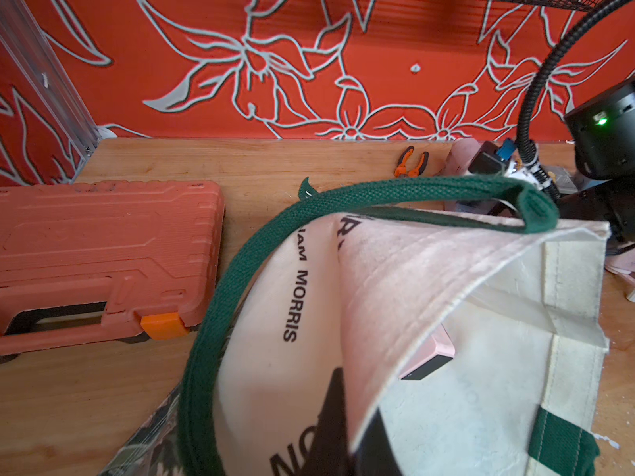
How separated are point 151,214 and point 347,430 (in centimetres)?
35.5

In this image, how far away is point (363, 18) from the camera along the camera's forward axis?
1.429ft

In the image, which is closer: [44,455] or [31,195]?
[44,455]

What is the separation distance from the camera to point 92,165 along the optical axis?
1.595 ft

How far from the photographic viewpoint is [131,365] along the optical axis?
0.301m

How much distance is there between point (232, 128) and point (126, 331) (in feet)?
1.340

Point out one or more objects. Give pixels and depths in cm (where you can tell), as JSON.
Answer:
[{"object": "orange tool case", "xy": [83, 255], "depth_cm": 31.1}, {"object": "green strap", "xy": [249, 247]}]

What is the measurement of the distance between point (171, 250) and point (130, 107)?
36.0cm

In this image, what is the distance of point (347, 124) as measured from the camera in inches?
22.60

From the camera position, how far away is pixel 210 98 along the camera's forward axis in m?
0.518

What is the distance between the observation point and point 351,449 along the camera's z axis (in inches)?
2.45

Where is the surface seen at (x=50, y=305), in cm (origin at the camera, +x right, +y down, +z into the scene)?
(-26.3, 6.2, 29.8)

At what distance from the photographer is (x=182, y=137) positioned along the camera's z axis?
56.7cm

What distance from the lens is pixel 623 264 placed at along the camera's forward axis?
0.355 m

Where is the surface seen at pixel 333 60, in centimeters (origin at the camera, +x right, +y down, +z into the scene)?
(3.1, -30.6, 48.1)

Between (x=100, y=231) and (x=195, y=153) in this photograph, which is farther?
(x=195, y=153)

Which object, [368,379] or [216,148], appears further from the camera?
[216,148]

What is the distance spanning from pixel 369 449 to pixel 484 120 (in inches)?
28.53
